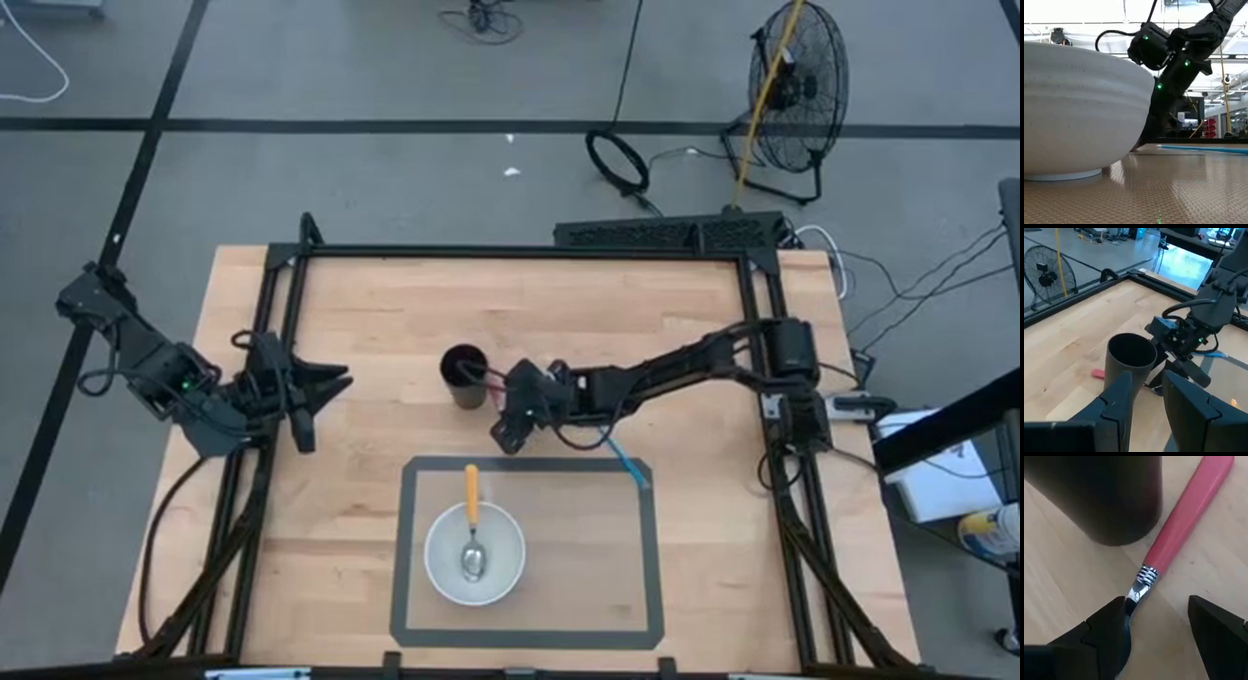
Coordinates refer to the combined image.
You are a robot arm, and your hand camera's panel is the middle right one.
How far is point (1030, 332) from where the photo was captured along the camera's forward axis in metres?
0.464

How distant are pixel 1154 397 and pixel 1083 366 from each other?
16.1 cm

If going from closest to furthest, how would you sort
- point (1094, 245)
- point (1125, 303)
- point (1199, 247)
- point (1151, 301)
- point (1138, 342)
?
point (1138, 342) → point (1125, 303) → point (1151, 301) → point (1199, 247) → point (1094, 245)

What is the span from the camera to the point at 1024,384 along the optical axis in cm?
35.8

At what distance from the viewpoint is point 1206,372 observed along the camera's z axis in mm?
498

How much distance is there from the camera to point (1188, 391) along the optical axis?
0.261 feet

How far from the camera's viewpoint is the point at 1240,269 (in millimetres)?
372

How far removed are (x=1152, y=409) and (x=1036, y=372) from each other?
23.6 centimetres

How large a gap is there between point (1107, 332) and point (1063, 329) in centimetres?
11.2

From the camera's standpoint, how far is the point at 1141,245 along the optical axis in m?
4.720

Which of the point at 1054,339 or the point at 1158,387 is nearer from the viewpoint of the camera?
the point at 1158,387

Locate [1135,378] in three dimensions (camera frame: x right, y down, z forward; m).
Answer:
(-0.002, 0.058, 0.302)

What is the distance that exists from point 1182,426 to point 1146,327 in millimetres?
382

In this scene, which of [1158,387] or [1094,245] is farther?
[1094,245]

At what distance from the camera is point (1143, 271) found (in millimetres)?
931

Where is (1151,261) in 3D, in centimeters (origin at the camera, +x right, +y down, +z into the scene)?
(29.5, -153.4, 398.3)

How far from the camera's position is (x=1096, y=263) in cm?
334.0
